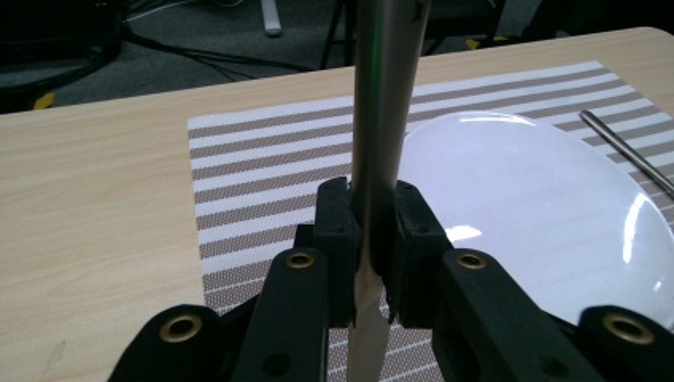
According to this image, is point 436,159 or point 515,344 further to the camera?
point 436,159

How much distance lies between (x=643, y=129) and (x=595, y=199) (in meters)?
0.130

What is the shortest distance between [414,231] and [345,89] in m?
0.281

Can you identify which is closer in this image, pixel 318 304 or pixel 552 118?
pixel 318 304

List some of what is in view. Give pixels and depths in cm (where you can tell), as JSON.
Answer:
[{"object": "plate", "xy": [507, 198], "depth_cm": 26.1}, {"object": "knife", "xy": [382, 120]}]

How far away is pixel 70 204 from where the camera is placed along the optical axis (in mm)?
245

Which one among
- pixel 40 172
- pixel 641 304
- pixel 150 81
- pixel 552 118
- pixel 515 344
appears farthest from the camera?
pixel 150 81

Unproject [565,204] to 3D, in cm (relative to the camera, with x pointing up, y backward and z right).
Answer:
(-1.1, -25.9, 17.5)

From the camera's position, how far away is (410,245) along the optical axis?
77mm

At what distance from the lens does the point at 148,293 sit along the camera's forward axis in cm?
21.0

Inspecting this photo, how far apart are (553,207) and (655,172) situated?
0.362 feet

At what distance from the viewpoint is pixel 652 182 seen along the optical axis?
285 mm

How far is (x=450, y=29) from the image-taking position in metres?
0.908

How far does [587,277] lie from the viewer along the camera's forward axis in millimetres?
225

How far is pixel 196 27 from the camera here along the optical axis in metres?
1.525

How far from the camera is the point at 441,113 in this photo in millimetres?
324

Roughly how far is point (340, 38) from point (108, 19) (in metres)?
0.910

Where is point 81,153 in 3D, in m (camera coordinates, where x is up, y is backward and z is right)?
(0.029, -0.273, -0.203)
